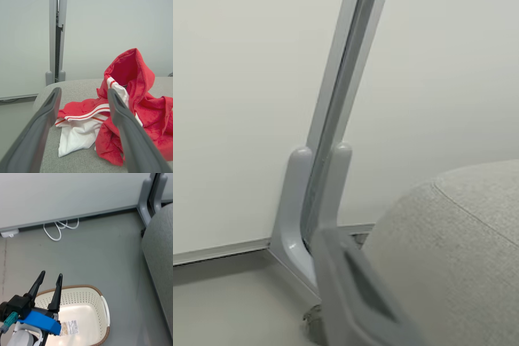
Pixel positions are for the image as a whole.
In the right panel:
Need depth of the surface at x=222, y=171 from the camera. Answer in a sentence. The camera is separated from the surface at x=222, y=171 by 78.1 centimetres.
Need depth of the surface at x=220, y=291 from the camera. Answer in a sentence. The camera is separated from the surface at x=220, y=291 by 87.3 centimetres.
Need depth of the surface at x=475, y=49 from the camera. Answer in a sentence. The camera is separated from the surface at x=475, y=49 by 98.4 centimetres.
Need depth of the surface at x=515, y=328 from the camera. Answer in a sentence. The camera is separated from the surface at x=515, y=328 by 49.7 centimetres.
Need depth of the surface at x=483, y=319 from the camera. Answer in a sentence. The camera is separated from the surface at x=483, y=319 by 52.0 centimetres.
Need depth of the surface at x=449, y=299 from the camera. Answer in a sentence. The camera is separated from the surface at x=449, y=299 by 54.6 centimetres.
